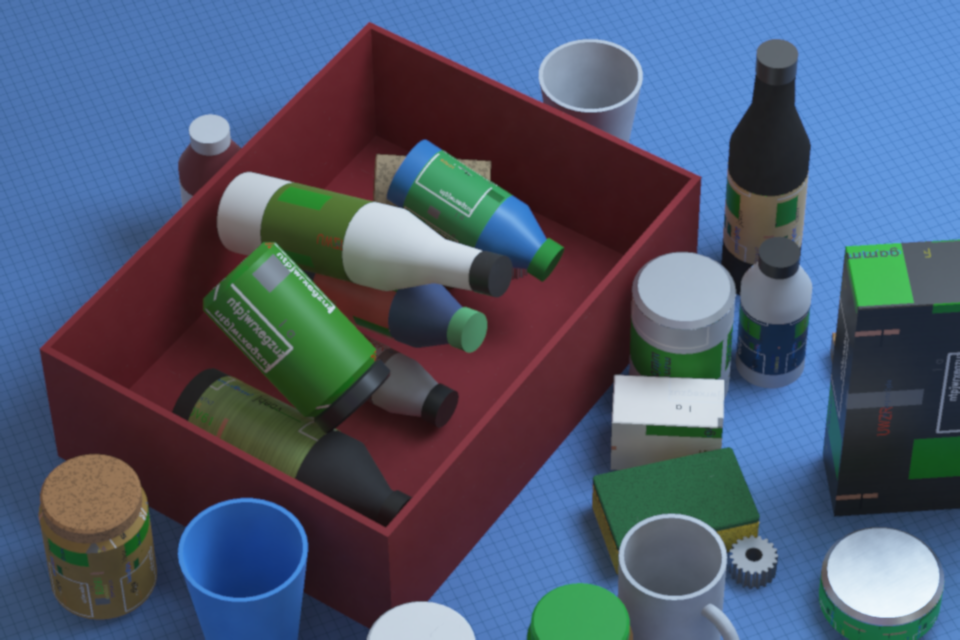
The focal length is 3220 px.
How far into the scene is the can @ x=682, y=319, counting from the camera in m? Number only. 2.3
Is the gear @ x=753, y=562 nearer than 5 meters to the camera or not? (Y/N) Y
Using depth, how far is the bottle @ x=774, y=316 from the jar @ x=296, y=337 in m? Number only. 0.4
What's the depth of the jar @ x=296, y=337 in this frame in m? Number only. 2.2
